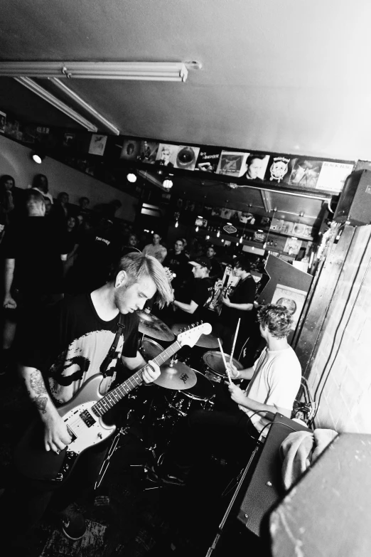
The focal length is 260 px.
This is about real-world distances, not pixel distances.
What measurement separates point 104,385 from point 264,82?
10.1 ft

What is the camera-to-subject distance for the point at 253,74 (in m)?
2.46

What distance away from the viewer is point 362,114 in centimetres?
252

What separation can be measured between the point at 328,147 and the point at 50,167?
7.97 m

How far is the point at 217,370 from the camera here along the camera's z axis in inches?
111

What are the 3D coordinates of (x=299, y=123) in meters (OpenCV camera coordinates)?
(1.32, -1.79, 2.97)

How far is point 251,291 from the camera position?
5.04m

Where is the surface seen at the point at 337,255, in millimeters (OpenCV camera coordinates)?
(1824, -273, 3096)

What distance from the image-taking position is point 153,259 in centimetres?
190

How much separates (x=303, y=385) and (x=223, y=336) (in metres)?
2.06

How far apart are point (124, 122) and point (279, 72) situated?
309cm

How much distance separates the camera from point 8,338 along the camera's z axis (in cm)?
327

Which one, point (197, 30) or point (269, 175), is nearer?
point (197, 30)

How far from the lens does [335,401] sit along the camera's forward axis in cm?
188

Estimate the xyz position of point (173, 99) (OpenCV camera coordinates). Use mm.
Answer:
(-153, -2333, 3367)

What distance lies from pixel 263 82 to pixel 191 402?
11.0 feet

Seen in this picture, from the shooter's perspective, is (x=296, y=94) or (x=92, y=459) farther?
(x=296, y=94)

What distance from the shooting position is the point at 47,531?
1836mm

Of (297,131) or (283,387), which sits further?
(297,131)

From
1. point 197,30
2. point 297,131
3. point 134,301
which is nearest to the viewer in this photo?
point 134,301

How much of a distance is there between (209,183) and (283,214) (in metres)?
2.30

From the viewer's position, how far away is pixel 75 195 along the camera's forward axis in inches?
356

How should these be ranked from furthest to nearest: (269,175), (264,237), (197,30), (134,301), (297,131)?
(264,237) → (269,175) → (297,131) → (197,30) → (134,301)
